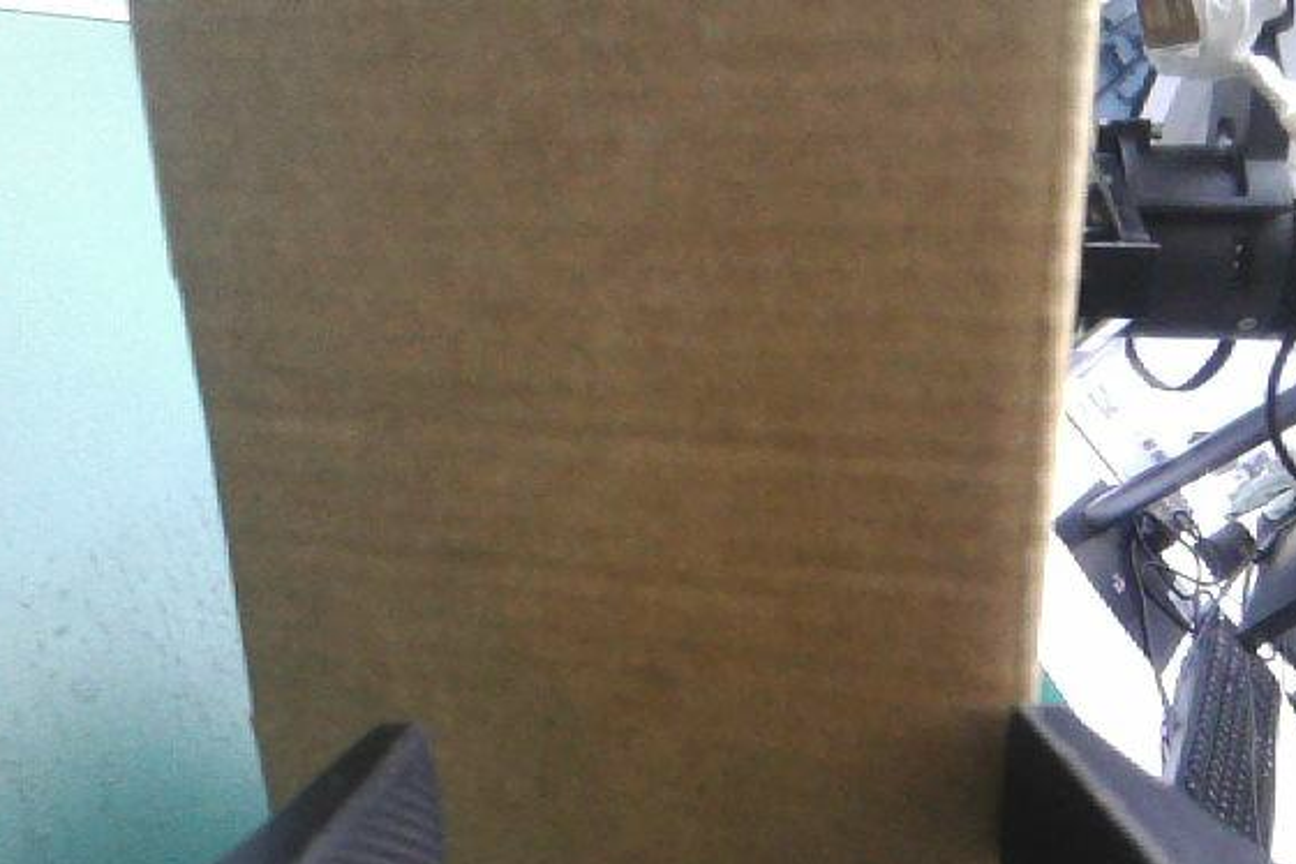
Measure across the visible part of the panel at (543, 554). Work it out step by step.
Real size ~ 8.9 cm
Opposite edges: (232, 554), (1043, 554)
Size in the image = 1043 - 232 = 811 px
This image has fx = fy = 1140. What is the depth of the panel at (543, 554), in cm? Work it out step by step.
Distance from the camera = focal length * real size / size in the image = 1140 * 8.9 / 811 = 12.5 cm
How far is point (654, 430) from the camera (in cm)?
11.3
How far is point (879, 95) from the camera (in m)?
0.10
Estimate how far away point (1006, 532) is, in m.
0.11
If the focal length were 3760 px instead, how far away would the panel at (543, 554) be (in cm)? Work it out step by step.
Distance from the camera = focal length * real size / size in the image = 3760 * 8.9 / 811 = 41.3 cm
